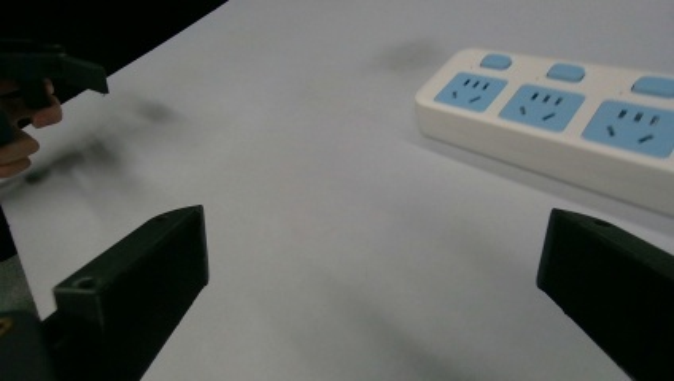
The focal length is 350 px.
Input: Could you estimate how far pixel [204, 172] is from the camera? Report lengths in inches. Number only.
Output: 11.4
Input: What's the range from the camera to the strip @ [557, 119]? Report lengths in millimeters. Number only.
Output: 181
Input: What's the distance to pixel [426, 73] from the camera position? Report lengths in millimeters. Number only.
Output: 287
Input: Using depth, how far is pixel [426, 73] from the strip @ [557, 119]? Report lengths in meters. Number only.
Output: 0.128
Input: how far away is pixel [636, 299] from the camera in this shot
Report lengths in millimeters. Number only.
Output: 66
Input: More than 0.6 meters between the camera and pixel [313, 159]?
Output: Nope
